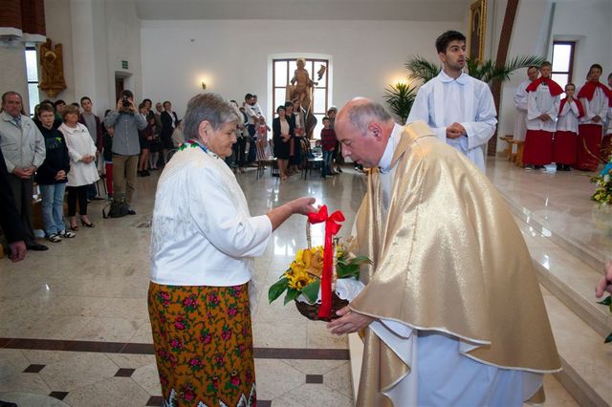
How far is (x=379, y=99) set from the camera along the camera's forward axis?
1570 cm

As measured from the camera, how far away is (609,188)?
510 centimetres

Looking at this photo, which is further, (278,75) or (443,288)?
(278,75)

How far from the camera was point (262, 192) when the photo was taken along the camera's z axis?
10.3 meters

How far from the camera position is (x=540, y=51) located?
13047 mm

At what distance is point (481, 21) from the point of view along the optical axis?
12531mm

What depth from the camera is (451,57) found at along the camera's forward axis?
3494 millimetres

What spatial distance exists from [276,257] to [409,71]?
36.9 ft

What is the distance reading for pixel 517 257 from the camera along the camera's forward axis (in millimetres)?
1782

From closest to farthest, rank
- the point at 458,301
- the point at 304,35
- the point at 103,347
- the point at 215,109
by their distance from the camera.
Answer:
the point at 458,301, the point at 215,109, the point at 103,347, the point at 304,35

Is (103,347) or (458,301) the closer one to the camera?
(458,301)

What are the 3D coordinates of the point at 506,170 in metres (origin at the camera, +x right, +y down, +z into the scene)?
(3.80, -0.63, 9.77)

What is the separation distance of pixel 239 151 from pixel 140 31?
5265 mm

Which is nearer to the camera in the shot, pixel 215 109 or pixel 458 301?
pixel 458 301

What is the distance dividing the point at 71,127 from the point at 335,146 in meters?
7.10

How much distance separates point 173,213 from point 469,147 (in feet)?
7.25

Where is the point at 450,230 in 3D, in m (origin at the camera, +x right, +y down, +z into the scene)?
(0.47, 0.09, 1.67)

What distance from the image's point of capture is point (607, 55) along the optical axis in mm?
13531

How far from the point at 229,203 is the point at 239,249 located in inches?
7.1

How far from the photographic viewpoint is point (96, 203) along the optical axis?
8.95 meters

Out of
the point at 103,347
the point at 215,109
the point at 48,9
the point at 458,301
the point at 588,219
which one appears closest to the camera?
the point at 458,301

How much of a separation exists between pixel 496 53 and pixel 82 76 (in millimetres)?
9838

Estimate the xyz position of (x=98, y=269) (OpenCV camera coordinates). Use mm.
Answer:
(-2160, 693, 5367)
